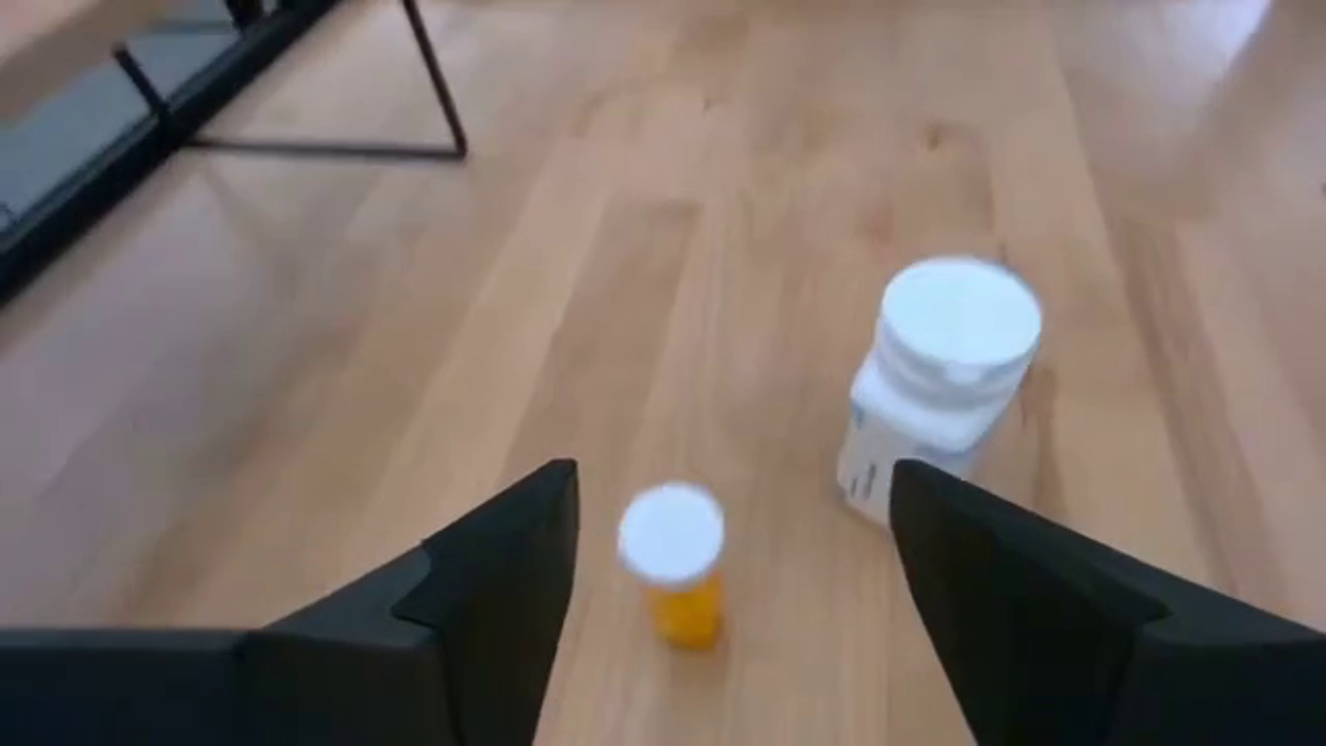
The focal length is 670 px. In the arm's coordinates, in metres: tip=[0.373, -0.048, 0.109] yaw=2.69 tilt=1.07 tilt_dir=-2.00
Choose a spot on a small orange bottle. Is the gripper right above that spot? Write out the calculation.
Small orange bottle: pixel (674, 560)
Spot straight below the gripper: (726, 703)
Offset right in the image ≈ -0.012 m
Offset up in the image ≈ 0.018 m
Image right, in the arm's axes = (cos(yaw), sin(yaw)) = (cos(2.69), sin(2.69)) = (-0.900, 0.436)
Image up, in the arm's axes = (-sin(yaw), cos(yaw)) = (-0.436, -0.900)
Move = offset right × image right + offset up × image up = -0.012 × (-0.900, 0.436) + 0.018 × (-0.436, -0.900) = (0.003, -0.021) m
Goal = tip + move = (0.373, -0.048) + (0.003, -0.021) = (0.376, -0.069) m
Distance to move = √(0.003² + (-0.021)²) = 0.021 m
Lined up (within 0.02 m)? 0.021 ≥ 0.02, so no
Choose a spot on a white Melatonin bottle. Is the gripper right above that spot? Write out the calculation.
White Melatonin bottle: pixel (937, 388)
Spot straight below the gripper: (726, 703)
Offset right in the image ≈ 0.057 m
Offset up in the image ≈ 0.053 m
Image right, in the arm's axes = (cos(yaw), sin(yaw)) = (cos(2.69), sin(2.69)) = (-0.900, 0.436)
Image up, in the arm's axes = (-sin(yaw), cos(yaw)) = (-0.436, -0.900)
Move = offset right × image right + offset up × image up = 0.057 × (-0.900, 0.436) + 0.053 × (-0.436, -0.900) = (-0.074, -0.023) m
Goal = tip + move = (0.373, -0.048) + (-0.074, -0.023) = (0.299, -0.071) m
Distance to move = √((-0.074)² + (-0.023)²) = 0.077 m
Lined up (within 0.02 m)? 0.077 ≥ 0.02, so no
